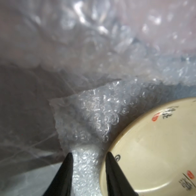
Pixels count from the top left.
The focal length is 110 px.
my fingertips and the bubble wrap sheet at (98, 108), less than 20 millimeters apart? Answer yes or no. No
